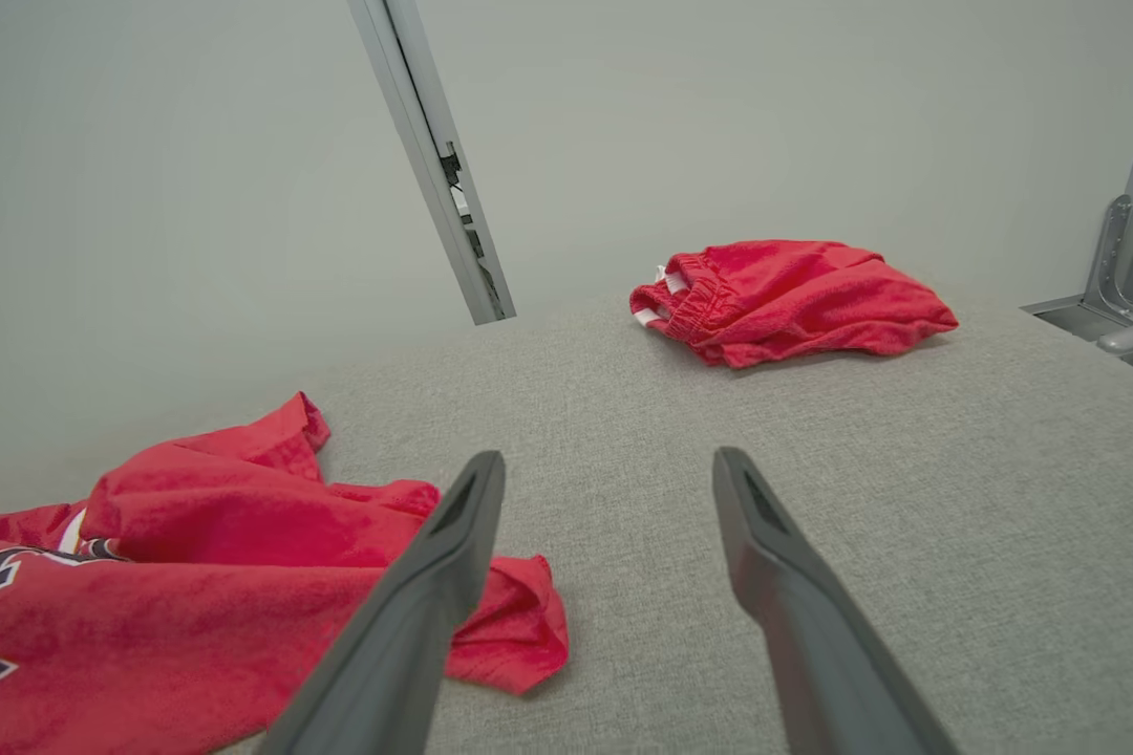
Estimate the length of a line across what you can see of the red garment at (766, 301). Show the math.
Physical size ≈ 18.3 cm
Opposite edges: (637, 313), (929, 288)
Size in the image = √((929 - 637)² + (313 - 288)²) = 293 px
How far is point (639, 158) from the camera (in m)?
0.710
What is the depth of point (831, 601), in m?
0.073
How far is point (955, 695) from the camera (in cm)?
15.3
